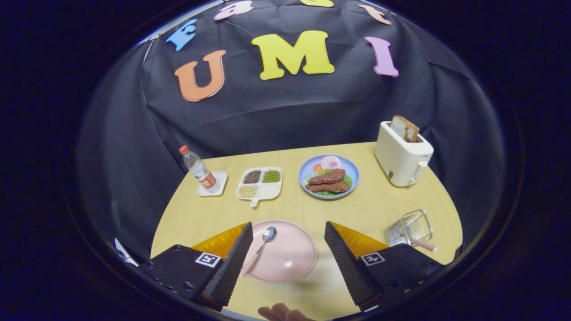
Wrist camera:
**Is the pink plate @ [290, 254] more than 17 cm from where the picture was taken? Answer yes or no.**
yes

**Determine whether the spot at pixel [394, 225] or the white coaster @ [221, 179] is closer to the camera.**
The spot at pixel [394, 225] is nearer the lens.

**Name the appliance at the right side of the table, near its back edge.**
A white toaster with bread

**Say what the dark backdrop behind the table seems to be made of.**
Black fabric

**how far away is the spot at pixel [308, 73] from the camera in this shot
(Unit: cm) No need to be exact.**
Estimated at 52 cm.

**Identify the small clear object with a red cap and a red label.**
It is a plastic bottle.

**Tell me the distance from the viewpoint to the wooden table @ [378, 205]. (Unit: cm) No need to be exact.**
Estimated at 36 cm.

